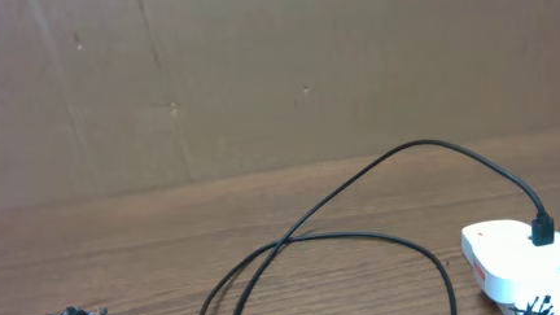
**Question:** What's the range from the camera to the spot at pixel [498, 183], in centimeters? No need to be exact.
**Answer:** 48 centimeters

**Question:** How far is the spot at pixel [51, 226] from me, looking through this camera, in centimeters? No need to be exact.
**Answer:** 68 centimeters

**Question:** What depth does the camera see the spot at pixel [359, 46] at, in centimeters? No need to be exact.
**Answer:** 57 centimeters

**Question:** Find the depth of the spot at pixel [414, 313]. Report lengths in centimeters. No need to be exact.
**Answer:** 33 centimeters

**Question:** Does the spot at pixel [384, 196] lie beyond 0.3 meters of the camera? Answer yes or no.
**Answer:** yes

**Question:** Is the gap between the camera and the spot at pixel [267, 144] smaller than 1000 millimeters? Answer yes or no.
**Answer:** yes

